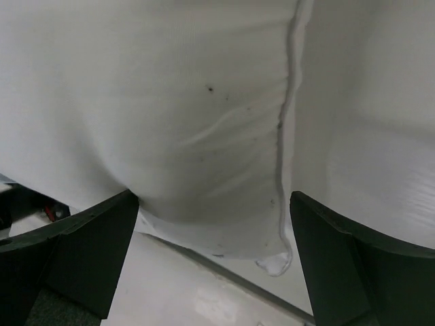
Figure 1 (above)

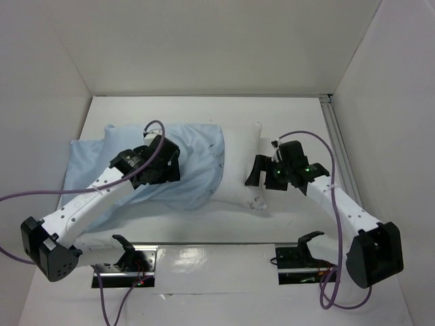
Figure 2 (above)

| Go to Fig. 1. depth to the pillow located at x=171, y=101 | 12.1 centimeters |
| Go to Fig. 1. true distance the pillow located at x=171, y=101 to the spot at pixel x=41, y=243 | 7.4 centimeters |
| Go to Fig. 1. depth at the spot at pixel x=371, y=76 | 17.7 centimeters |
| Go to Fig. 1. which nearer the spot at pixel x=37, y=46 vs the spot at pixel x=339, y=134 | The spot at pixel x=37, y=46 |
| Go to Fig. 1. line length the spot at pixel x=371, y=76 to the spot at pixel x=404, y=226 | 11.6 centimeters |
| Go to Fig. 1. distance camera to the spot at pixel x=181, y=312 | 39.8 centimeters |
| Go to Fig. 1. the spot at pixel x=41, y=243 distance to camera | 7.3 centimeters |
